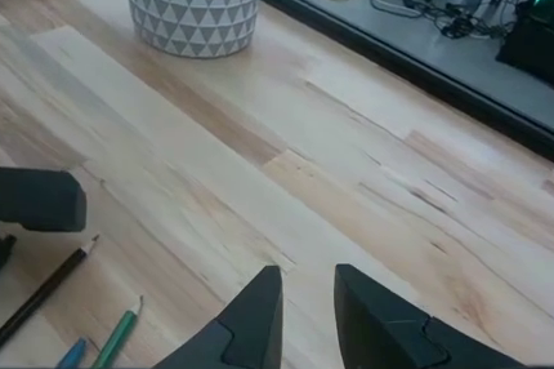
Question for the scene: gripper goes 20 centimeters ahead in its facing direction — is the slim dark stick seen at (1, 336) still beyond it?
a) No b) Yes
a

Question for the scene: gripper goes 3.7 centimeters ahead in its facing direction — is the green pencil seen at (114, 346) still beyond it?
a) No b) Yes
b

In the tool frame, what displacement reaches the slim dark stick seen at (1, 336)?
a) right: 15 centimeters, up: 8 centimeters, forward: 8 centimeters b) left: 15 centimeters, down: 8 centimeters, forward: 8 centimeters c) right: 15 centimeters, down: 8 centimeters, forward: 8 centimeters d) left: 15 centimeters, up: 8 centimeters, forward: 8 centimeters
b

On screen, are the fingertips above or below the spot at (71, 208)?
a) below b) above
a

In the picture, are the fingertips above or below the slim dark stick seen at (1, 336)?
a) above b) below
a

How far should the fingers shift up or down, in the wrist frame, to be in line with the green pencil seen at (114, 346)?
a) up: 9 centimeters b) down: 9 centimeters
b

